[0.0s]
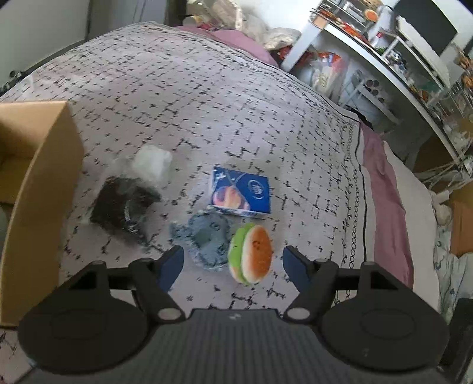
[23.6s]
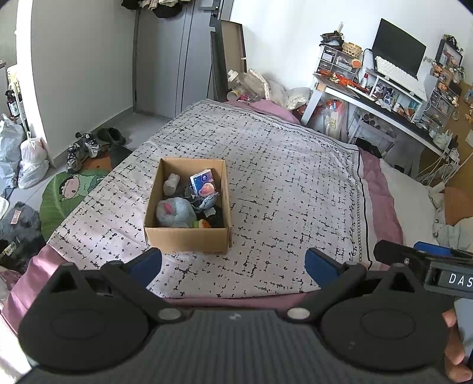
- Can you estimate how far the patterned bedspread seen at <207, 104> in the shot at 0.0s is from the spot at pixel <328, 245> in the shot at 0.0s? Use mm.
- 300 millimeters
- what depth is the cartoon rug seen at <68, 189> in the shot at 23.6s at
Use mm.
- 1026 millimeters
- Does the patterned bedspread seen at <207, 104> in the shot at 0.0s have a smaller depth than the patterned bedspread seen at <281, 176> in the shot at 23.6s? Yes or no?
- Yes
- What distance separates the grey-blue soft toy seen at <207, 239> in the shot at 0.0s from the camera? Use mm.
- 208 millimeters
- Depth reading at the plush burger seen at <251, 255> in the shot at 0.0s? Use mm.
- 194 millimeters
